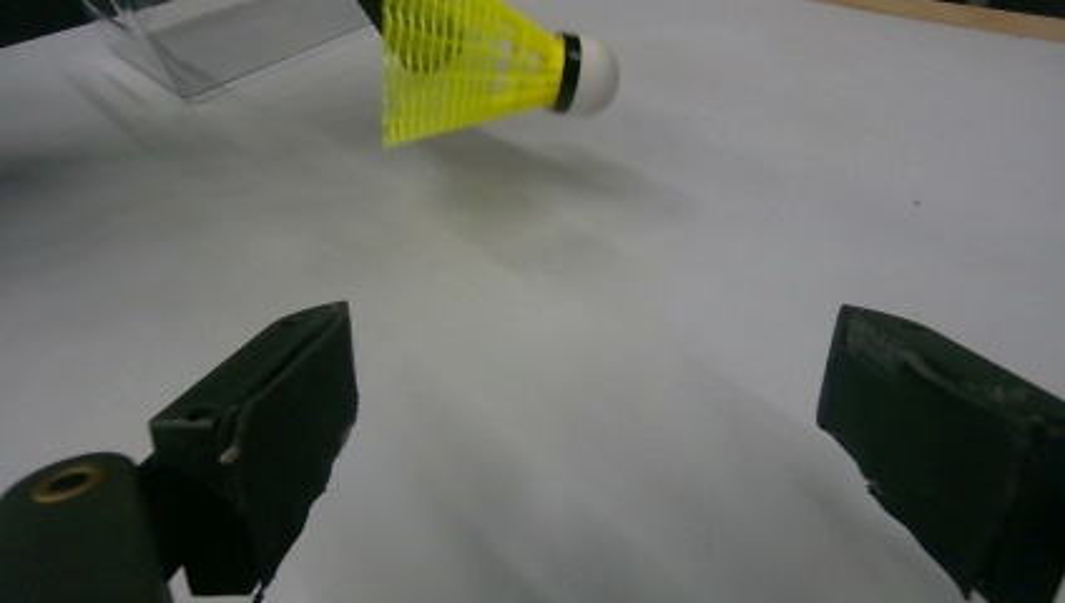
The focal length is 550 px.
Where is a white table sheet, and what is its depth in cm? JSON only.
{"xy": [566, 327], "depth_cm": 18.9}
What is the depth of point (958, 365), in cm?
6.8
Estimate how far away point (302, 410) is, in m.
0.072
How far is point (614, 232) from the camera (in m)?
0.221
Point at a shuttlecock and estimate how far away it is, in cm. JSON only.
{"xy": [486, 64], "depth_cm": 17.8}
